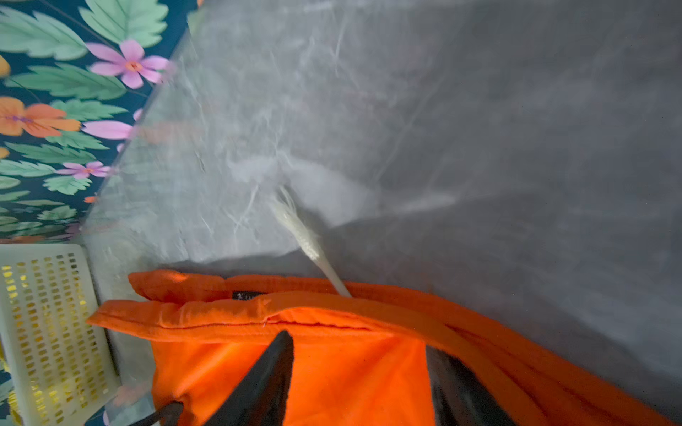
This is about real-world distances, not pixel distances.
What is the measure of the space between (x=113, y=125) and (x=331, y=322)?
0.372 meters

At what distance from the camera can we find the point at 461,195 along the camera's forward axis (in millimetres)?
102

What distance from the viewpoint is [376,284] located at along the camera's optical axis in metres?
0.129

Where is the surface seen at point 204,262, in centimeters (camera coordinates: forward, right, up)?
(22.3, -14.3, -5.0)

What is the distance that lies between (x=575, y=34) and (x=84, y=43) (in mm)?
338

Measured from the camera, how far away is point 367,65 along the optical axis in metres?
0.116

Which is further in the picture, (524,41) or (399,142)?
(399,142)

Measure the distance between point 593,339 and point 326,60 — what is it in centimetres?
16.2

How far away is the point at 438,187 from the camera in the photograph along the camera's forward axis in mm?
106

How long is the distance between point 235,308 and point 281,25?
0.570ft

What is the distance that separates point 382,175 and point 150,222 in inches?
11.82

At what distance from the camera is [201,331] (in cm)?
18.4

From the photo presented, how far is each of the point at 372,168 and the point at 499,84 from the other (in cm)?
6.1

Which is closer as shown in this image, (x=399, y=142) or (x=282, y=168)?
(x=399, y=142)

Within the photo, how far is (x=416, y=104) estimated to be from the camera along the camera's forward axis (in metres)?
0.107

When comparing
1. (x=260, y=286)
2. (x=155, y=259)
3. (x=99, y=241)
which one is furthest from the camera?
(x=99, y=241)

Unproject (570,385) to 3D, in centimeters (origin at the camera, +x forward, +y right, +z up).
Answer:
(8.3, 7.4, -5.9)

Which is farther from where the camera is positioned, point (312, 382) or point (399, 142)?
point (312, 382)

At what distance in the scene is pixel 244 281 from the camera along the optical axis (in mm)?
184

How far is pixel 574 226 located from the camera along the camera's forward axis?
84 mm

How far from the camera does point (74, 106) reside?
10.08 inches

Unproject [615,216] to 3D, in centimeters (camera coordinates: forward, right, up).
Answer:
(7.9, 8.5, -0.3)

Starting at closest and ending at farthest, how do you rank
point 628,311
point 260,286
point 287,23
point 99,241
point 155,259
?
point 628,311 < point 287,23 < point 260,286 < point 155,259 < point 99,241
